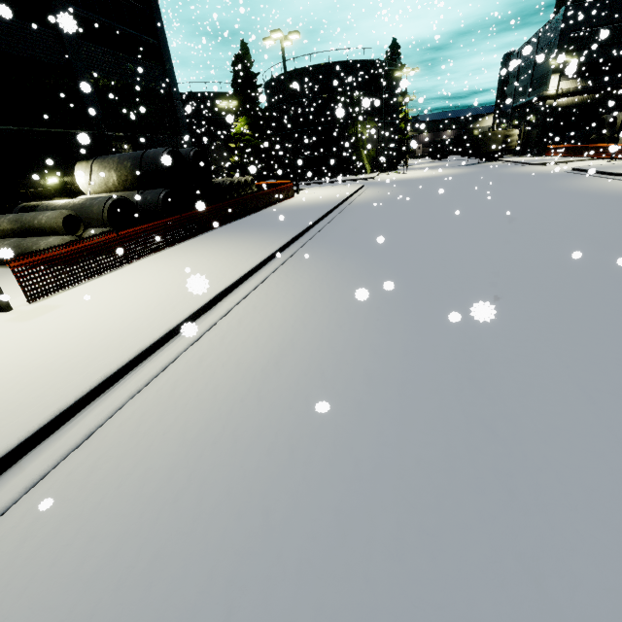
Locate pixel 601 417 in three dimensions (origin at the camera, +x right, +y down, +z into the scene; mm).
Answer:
(2933, 1076, 3145)

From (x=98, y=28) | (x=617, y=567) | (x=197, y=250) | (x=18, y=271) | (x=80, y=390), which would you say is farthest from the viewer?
(x=98, y=28)

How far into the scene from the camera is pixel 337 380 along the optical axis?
4059 millimetres

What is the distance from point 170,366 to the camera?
15.5 ft

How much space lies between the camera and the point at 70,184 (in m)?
16.8

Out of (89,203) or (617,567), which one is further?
(89,203)

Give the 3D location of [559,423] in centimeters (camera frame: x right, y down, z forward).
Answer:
(250, 113, 313)

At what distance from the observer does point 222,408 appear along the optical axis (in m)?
3.78

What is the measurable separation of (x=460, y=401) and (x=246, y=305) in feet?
14.6

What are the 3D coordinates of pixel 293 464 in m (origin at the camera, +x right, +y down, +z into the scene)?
(-0.16, 1.47, 2.99)

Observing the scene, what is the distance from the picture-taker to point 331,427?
3354mm

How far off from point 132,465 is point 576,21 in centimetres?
5617

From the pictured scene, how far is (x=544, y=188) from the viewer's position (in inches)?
680

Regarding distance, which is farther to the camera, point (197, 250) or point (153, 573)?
point (197, 250)

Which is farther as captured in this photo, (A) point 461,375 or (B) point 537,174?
(B) point 537,174

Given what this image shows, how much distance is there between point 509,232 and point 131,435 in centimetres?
1101

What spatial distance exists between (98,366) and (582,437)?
5.73 meters

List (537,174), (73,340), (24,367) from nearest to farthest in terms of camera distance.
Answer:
1. (24,367)
2. (73,340)
3. (537,174)

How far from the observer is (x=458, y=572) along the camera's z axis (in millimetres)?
2115

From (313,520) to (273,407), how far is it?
1.40m

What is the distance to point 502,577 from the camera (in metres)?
2.06

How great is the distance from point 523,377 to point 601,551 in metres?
1.93

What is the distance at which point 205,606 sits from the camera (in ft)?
6.81
